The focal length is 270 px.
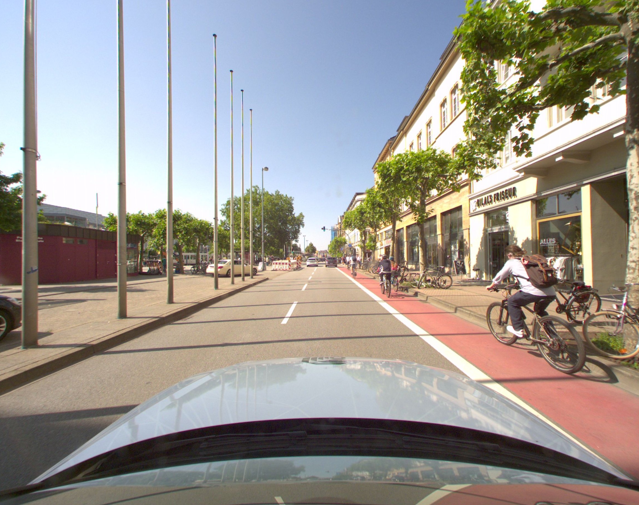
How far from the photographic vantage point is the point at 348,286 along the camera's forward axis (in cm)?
1367

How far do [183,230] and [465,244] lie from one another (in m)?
22.3

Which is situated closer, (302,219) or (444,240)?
(444,240)

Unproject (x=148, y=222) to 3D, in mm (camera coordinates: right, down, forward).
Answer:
(-15713, -2688, 24672)

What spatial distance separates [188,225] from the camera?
78.4 ft

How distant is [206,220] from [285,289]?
20.6 metres

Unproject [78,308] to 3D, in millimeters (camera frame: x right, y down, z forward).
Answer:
(-6977, 1619, 7743)

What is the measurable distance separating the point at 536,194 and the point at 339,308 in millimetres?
10154

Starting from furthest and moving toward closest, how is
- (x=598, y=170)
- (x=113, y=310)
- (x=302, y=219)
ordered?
(x=302, y=219)
(x=598, y=170)
(x=113, y=310)

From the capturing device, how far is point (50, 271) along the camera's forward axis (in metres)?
15.0

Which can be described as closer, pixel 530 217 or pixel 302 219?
pixel 530 217

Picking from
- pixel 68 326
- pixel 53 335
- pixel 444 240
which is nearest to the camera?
pixel 53 335

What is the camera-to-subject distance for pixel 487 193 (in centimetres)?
1490

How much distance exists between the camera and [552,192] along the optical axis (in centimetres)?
1059

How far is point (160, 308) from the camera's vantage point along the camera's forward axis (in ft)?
24.4

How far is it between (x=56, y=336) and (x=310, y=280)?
1292cm

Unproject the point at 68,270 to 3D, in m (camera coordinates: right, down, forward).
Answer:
(-14.78, 1.05, 15.79)

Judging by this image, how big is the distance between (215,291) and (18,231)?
12.1 metres

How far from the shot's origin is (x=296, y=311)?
24.6 ft

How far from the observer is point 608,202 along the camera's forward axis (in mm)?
9220

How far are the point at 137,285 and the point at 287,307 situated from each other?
35.7 ft

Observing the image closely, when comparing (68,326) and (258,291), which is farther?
(258,291)

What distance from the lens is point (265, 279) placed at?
60.0 feet
